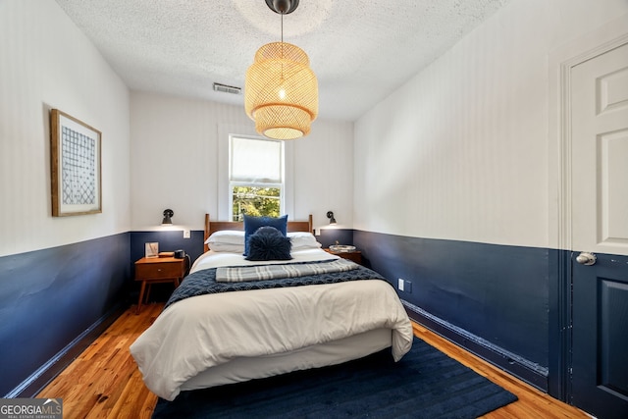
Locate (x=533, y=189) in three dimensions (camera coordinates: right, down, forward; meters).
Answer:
(1.49, -0.13, 1.77)

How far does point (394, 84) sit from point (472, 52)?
0.96m

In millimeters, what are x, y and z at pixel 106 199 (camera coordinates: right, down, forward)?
(-2106, -100, 2641)

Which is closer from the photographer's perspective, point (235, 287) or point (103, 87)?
point (235, 287)

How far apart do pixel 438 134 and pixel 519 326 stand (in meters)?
1.73

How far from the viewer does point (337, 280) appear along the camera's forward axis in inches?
76.6

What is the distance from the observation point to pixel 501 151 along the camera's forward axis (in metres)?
1.97

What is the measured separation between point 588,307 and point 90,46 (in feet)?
13.9

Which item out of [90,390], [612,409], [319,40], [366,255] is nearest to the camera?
[612,409]

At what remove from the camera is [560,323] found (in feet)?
5.33

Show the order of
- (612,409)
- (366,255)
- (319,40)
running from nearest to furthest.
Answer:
(612,409) < (319,40) < (366,255)

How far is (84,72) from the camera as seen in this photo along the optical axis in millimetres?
2258

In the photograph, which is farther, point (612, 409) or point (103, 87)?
point (103, 87)

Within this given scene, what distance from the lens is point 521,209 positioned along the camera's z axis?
1.84 m

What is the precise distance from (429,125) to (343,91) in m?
1.17

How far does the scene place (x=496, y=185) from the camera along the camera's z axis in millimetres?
2018

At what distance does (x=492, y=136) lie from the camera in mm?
2041

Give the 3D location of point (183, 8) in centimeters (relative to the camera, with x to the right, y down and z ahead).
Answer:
(-98, -150, 195)

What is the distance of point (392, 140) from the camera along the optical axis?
10.7 ft

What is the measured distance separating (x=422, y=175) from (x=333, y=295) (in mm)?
1683

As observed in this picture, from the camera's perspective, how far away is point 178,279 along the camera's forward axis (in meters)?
3.03

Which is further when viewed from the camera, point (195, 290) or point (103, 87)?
point (103, 87)

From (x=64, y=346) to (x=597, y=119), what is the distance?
3.83 metres
